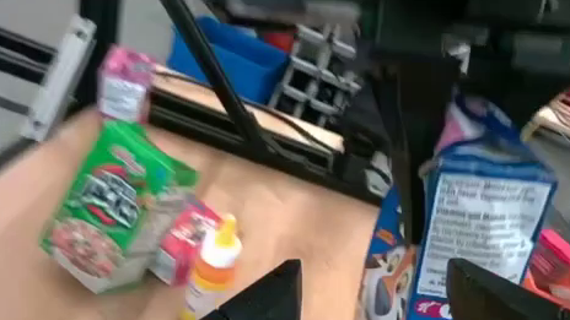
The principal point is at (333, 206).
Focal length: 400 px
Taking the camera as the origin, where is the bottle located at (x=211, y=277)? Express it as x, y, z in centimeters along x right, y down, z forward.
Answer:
[-9.2, 5.3, 29.6]
